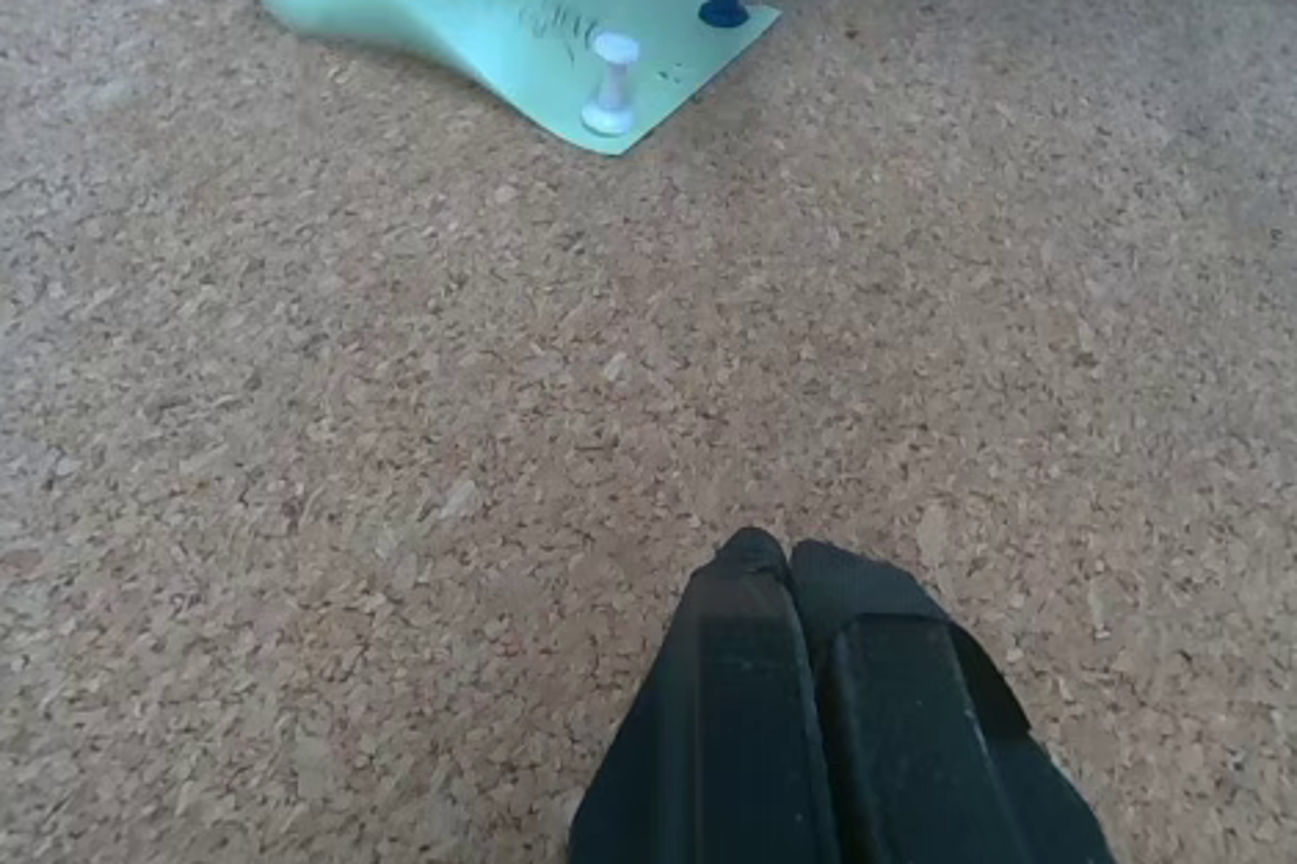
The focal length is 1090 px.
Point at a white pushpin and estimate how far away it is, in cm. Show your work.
Pixel: (605, 114)
Endpoints: (606, 134), (615, 35)
Apparent span = sqrt((615 - 606)^2 + (134 - 35)^2) = 99 px
Actual span: about 1.4 cm
Distance from the camera = focal length * actual span / apparent span = 1090 * 1.4 / 99 = 15.4 cm
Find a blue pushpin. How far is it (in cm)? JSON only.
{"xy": [724, 9], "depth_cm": 17.6}
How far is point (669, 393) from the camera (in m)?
0.123
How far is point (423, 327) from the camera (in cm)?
12.8
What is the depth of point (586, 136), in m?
0.154
